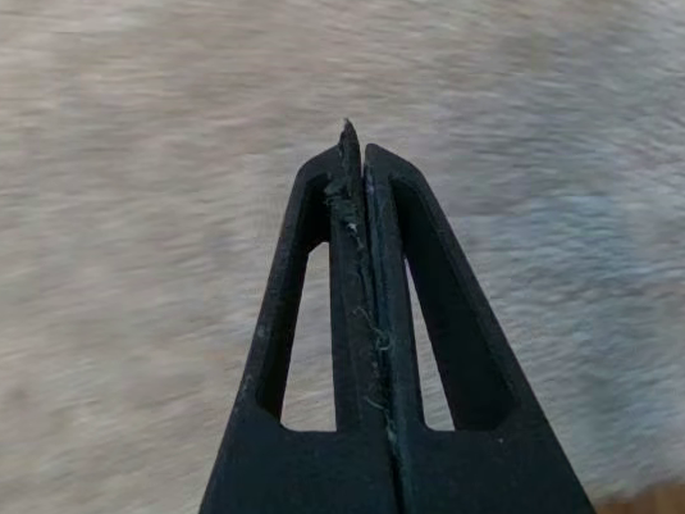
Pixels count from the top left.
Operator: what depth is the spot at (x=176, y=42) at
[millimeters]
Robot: Roughly 260 millimeters from the viewpoint.
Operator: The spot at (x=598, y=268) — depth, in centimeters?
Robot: The depth is 29.6 centimeters.
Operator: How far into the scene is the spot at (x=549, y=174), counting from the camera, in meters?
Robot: It's roughly 0.284 meters from the lens.
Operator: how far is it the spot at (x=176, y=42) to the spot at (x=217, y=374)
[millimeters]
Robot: Close to 127 millimeters.
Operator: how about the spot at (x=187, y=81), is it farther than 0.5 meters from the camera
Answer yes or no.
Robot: no
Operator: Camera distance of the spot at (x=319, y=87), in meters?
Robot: The depth is 0.269 meters.
